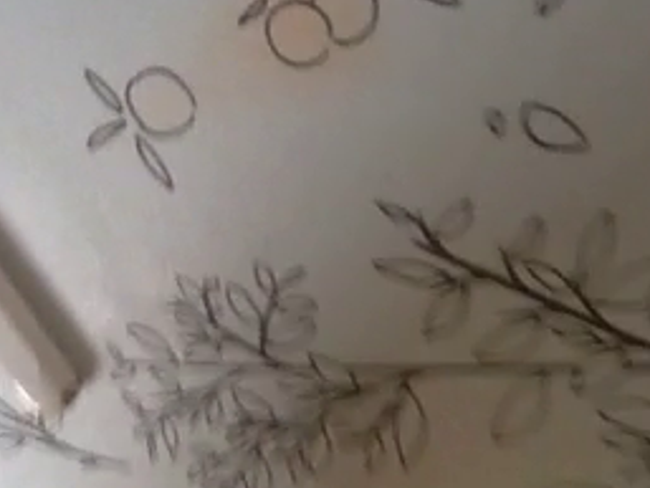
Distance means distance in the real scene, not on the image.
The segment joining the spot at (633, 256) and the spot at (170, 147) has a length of 3.8 cm.
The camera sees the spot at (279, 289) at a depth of 8.5 cm.
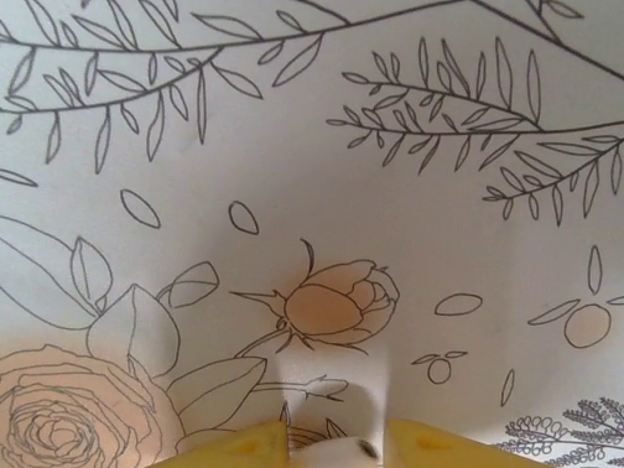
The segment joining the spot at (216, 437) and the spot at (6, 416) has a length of 3.7 cm.
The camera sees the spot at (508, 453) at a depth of 7.2 cm.
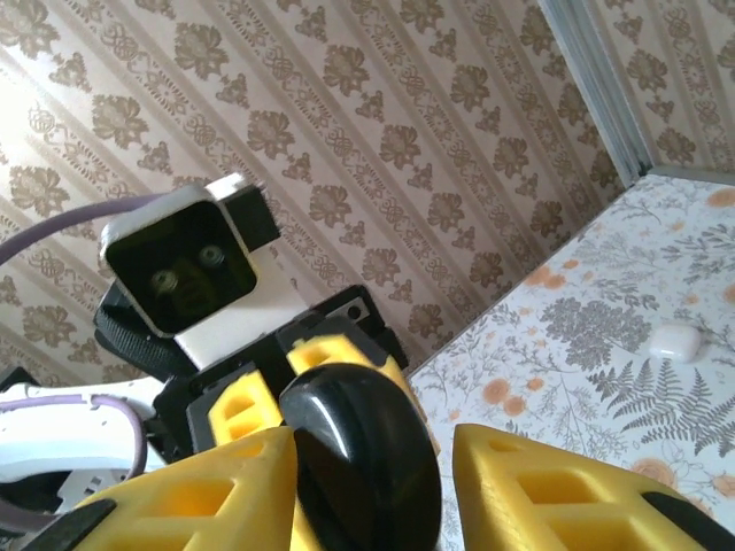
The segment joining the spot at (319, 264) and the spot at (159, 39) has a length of 37.5 cm.
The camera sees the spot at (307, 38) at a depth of 61.2 cm.
